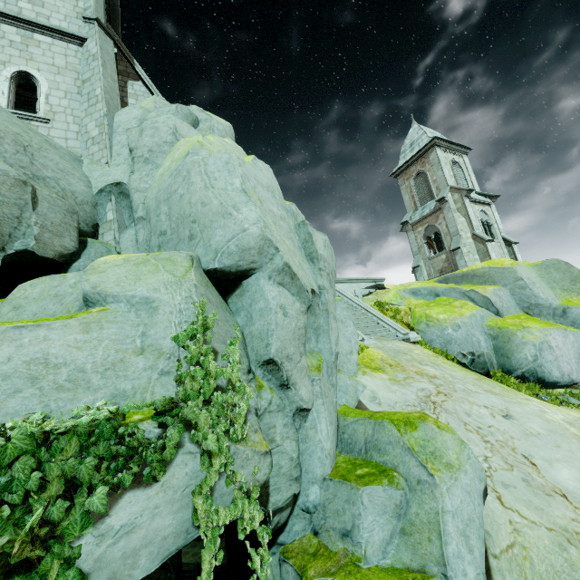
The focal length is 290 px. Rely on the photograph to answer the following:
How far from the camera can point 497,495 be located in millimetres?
5328

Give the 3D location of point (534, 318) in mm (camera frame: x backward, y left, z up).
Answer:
(-15383, -12955, -1514)

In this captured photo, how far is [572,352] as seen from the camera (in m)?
13.5

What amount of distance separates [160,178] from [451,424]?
8.71 metres

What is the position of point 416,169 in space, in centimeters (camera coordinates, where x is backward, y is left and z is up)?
(-2944, -1283, 1228)

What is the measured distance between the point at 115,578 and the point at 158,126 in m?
10.6

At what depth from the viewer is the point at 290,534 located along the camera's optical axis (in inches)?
219

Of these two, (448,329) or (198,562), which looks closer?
(448,329)

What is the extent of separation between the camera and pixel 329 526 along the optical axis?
5.20 metres

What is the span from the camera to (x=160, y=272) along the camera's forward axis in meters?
4.31

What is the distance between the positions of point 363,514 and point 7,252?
8.64 meters

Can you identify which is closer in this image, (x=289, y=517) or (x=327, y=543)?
(x=327, y=543)

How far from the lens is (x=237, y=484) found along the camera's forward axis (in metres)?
3.53

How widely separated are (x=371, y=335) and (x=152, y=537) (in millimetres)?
10940

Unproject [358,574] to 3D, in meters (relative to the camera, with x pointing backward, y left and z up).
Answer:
(-4.42, -1.04, -4.33)

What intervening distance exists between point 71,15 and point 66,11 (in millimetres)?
218

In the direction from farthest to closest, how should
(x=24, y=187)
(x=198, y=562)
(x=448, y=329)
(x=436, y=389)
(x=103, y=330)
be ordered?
(x=198, y=562) → (x=448, y=329) → (x=436, y=389) → (x=24, y=187) → (x=103, y=330)

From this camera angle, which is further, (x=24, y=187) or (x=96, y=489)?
(x=24, y=187)

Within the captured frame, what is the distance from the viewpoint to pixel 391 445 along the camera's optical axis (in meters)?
5.63

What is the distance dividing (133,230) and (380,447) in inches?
352

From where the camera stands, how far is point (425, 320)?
15.0 meters

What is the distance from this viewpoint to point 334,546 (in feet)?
16.2

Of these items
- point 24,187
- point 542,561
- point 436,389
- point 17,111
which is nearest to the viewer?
point 542,561
